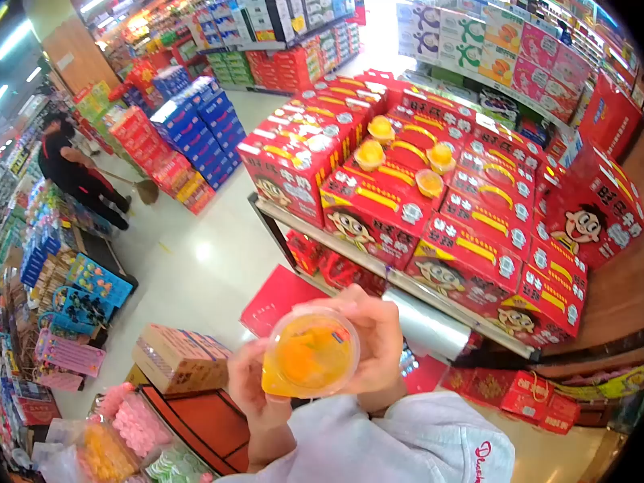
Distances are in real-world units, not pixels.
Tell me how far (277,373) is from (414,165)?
0.615m

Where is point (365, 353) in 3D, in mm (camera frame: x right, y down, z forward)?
(40, 98, 200)

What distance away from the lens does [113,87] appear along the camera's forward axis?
1.552 meters

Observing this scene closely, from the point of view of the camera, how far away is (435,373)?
125.2 cm

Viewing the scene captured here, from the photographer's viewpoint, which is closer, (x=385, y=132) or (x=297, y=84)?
(x=385, y=132)

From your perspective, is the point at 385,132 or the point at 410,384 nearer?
the point at 385,132

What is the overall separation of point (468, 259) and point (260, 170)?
0.605m

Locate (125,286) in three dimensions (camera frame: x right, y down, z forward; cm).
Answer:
(-154.5, 36.8, 148.0)

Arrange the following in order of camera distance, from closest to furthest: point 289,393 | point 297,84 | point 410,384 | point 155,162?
point 289,393, point 410,384, point 155,162, point 297,84

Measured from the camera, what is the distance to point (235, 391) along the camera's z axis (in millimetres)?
178

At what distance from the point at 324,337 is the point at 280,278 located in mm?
1375

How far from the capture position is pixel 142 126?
1.327 m

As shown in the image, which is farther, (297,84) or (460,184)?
(297,84)

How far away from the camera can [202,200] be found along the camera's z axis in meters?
1.922

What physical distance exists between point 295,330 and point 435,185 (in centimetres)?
50.5

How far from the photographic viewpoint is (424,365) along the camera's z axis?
122.1 centimetres

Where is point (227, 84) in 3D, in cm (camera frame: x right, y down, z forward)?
(-127.9, -218.4, 275.7)

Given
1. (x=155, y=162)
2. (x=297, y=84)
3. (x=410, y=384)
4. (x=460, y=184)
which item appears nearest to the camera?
(x=460, y=184)

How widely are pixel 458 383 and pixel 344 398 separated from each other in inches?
40.64

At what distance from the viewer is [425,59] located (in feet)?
4.427

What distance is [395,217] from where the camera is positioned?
0.558 metres

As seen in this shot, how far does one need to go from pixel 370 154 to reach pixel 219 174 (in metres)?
1.745

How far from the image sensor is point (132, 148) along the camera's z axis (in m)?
1.338
